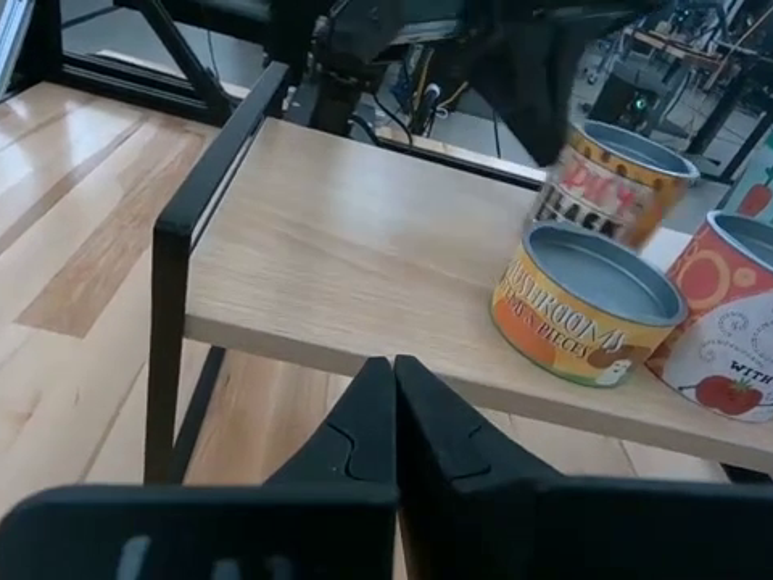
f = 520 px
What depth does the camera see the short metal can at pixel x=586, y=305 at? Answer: 18.1 cm
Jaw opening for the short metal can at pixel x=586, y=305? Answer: 6.0 cm
